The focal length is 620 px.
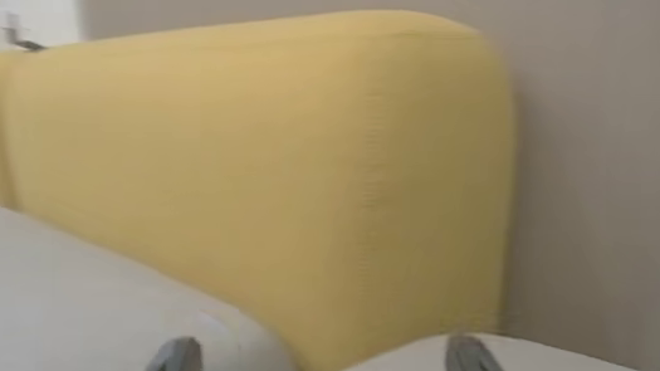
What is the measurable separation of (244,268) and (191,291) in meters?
0.07

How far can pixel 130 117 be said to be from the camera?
967 mm

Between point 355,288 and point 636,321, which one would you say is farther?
point 636,321

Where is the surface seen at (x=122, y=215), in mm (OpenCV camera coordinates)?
(-344, 50, 1023)

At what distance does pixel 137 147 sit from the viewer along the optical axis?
3.143 feet

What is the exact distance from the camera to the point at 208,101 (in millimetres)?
816

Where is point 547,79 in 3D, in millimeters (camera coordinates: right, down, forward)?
(272, -129, 810)

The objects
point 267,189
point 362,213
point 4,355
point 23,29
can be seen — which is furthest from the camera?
point 23,29

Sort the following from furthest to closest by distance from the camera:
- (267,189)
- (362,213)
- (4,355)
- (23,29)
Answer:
(23,29) → (267,189) → (362,213) → (4,355)

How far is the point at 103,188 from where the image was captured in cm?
106.2

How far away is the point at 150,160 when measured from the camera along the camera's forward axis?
93.2 cm

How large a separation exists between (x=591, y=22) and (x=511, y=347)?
1.358 feet

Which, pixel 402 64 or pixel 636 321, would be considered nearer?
pixel 402 64

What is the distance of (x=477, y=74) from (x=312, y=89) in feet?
0.65

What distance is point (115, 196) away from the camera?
1.04 metres

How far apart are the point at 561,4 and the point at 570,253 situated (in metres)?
0.30

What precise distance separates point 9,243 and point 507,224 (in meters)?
0.75

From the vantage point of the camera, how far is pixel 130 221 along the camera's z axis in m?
1.00

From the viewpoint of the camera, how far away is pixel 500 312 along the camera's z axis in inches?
34.10

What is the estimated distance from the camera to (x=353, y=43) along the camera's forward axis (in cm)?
67.4

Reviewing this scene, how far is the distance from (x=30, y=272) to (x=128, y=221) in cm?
21.9

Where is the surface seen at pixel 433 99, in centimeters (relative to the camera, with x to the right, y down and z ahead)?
(10.9, -8.8, 68.2)

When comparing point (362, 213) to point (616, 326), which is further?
point (616, 326)
